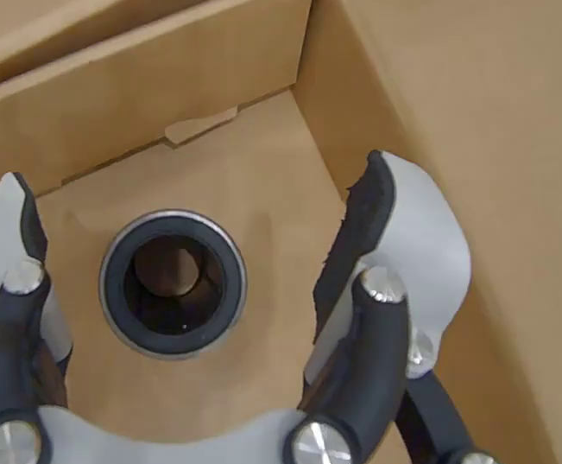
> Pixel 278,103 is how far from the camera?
20.9 cm.
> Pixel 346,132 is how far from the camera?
18.3 cm.
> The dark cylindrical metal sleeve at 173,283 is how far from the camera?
19.6 cm.
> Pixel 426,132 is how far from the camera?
15.4 cm.
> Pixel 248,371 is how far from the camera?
21.3 cm.
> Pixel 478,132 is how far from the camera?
14.9 cm.
